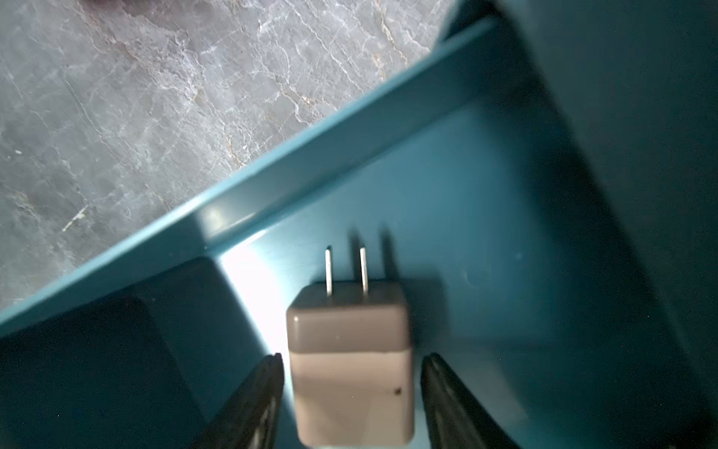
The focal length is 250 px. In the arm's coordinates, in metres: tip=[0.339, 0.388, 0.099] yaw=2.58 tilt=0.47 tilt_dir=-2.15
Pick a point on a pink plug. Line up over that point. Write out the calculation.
Pink plug: at (350, 392)
Going straight down, the gripper lands at: (353, 366)
Error right in the picture ~ -0.002 m
Error up in the picture ~ 0.001 m
Picture right, in the arm's axes = (cos(yaw), sin(yaw)) = (cos(2.58), sin(2.58)) = (-0.846, 0.533)
Picture up, in the arm's axes = (-sin(yaw), cos(yaw)) = (-0.533, -0.846)
Move = error right * picture right + error up * picture up = -0.002 * (-0.846, 0.533) + 0.001 * (-0.533, -0.846) = (0.001, -0.002) m
Target = tip + move = (0.339, 0.388) + (0.001, -0.002) = (0.340, 0.386) m
Length of the move = sqrt(0.001**2 + (-0.002)**2) = 0.002 m
Lined up to begin with (within 0.02 m)? 0.002 < 0.02, so yes
